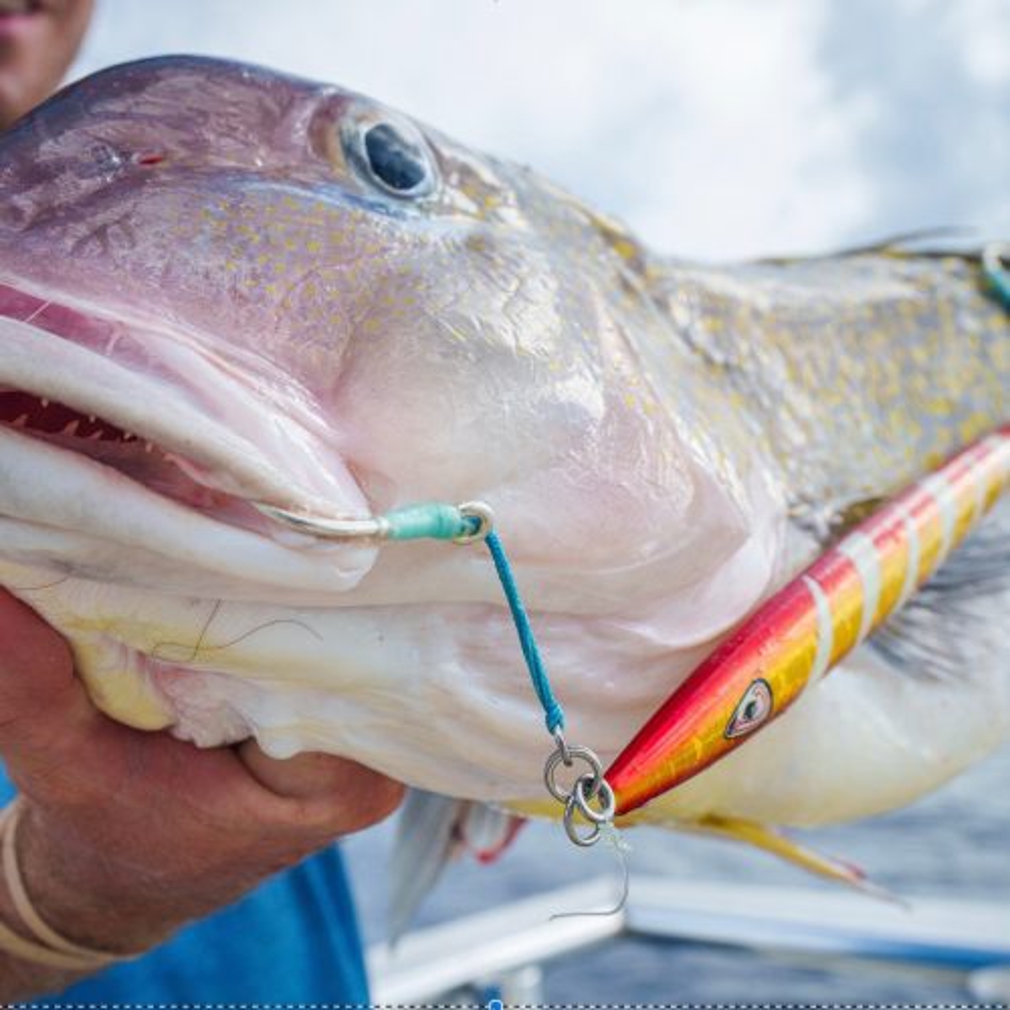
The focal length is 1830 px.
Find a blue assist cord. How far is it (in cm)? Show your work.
Position in the image: (467, 532)
Edges: (423, 501), (564, 724)
Apparent span = sqrt((564 - 423)^2 + (724 - 501)^2) = 264 px
Real span: about 6.3 cm
Depth = focal length * real span / apparent span = 1830 * 6.3 / 264 = 43.7 cm
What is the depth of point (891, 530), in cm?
56.0
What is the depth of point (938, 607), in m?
0.652
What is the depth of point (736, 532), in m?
0.526
